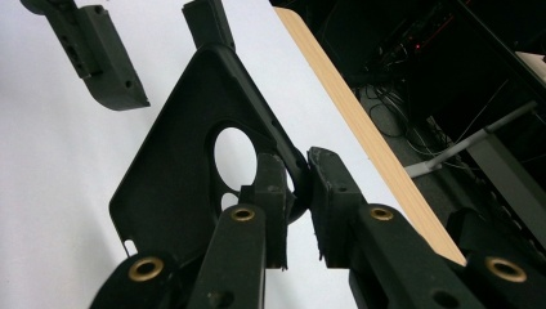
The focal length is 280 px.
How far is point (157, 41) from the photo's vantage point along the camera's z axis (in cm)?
37.7

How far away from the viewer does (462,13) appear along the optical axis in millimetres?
889

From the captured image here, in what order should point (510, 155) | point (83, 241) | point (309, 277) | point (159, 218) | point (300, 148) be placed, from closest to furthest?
point (159, 218)
point (83, 241)
point (309, 277)
point (300, 148)
point (510, 155)

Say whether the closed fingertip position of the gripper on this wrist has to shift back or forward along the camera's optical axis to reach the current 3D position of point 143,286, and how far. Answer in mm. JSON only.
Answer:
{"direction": "back", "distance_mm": 61}

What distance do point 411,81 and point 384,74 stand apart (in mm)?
182

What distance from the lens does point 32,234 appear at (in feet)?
0.694

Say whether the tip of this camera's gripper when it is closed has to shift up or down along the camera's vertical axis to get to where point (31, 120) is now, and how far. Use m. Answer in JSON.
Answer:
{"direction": "up", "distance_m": 0.037}

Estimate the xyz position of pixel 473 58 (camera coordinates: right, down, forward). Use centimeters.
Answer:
(101.0, -47.8, 139.4)

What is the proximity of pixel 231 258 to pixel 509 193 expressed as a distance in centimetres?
175.7

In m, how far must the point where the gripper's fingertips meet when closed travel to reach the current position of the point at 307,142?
0.287

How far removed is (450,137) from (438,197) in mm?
433

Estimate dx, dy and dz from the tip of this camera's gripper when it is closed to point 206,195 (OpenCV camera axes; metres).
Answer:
(-0.036, 0.010, 0.002)

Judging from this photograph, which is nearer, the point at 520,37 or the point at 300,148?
the point at 300,148

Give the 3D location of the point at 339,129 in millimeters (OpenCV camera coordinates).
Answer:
(105, -38, 442)

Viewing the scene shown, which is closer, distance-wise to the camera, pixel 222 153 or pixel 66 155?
pixel 66 155

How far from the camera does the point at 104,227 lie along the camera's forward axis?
23.4 centimetres

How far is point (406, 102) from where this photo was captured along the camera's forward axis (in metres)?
1.827

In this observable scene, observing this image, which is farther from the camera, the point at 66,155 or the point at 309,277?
the point at 309,277

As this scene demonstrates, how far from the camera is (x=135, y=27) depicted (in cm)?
37.4

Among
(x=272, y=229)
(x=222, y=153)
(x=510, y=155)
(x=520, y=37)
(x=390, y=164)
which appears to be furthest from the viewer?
(x=510, y=155)

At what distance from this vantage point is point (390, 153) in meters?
0.503

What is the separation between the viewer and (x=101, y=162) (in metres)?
0.261

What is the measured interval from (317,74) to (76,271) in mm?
473

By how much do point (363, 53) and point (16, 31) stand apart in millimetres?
1577

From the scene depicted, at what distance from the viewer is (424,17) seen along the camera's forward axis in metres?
1.695

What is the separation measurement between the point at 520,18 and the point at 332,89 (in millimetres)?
1253

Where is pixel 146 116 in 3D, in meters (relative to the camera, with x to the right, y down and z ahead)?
(-0.140, -0.041, 0.308)
